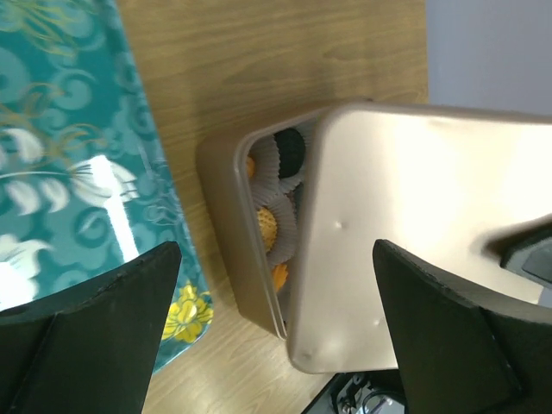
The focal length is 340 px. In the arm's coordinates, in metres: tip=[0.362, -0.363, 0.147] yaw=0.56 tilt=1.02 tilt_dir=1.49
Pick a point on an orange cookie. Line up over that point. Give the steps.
Orange cookie: pixel (280, 273)
Spot straight below the gripper: (150, 218)
Error right in the image ≈ 0.110 m
Error up in the image ≈ -0.063 m
Image right, in the arm's axes = (cos(yaw), sin(yaw)) = (cos(0.56), sin(0.56)) = (0.847, 0.531)
Image up, in the arm's axes = (-sin(yaw), cos(yaw)) = (-0.531, 0.847)
Move = error right × image right + error up × image up = 0.110 × (0.847, 0.531) + (-0.063) × (-0.531, 0.847) = (0.127, 0.005) m
Target = tip + move = (0.362, -0.363) + (0.127, 0.005) = (0.489, -0.358) m
Distance to move = √(0.127² + 0.005²) = 0.127 m
Lined up before moving (within 0.02 m)? 0.127 ≥ 0.02, so no
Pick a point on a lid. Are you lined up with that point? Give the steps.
Lid: pixel (442, 181)
Spot straight below the gripper: (150, 218)
Error right in the image ≈ 0.093 m
Error up in the image ≈ 0.026 m
Image right, in the arm's axes = (cos(yaw), sin(yaw)) = (cos(0.56), sin(0.56)) = (0.847, 0.531)
Image up, in the arm's axes = (-sin(yaw), cos(yaw)) = (-0.531, 0.847)
Move = error right × image right + error up × image up = 0.093 × (0.847, 0.531) + 0.026 × (-0.531, 0.847) = (0.065, 0.071) m
Target = tip + move = (0.362, -0.363) + (0.065, 0.071) = (0.427, -0.292) m
Distance to move = √(0.065² + 0.071²) = 0.096 m
Lined up (within 0.02 m)? 0.096 ≥ 0.02, so no
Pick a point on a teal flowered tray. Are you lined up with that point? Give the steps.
Teal flowered tray: pixel (89, 198)
Spot straight below the gripper: (150, 218)
Error right in the image ≈ -0.040 m
Error up in the image ≈ 0.017 m
Image right, in the arm's axes = (cos(yaw), sin(yaw)) = (cos(0.56), sin(0.56)) = (0.847, 0.531)
Image up, in the arm's axes = (-sin(yaw), cos(yaw)) = (-0.531, 0.847)
Move = error right × image right + error up × image up = -0.040 × (0.847, 0.531) + 0.017 × (-0.531, 0.847) = (-0.043, -0.007) m
Target = tip + move = (0.362, -0.363) + (-0.043, -0.007) = (0.319, -0.370) m
Distance to move = √((-0.043)² + (-0.007)²) = 0.044 m
Lined up (within 0.02 m)? 0.044 ≥ 0.02, so no
